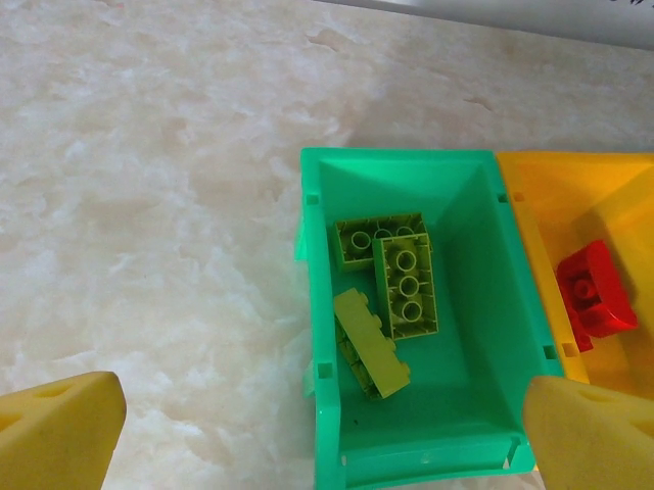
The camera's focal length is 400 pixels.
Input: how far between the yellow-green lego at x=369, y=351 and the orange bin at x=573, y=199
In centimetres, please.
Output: About 19.5 cm.
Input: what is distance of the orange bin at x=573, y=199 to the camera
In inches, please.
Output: About 11.6 in.
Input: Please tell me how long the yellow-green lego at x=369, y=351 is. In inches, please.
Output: About 2.5 in.
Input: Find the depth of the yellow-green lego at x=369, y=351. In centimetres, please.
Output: About 23.1 cm.
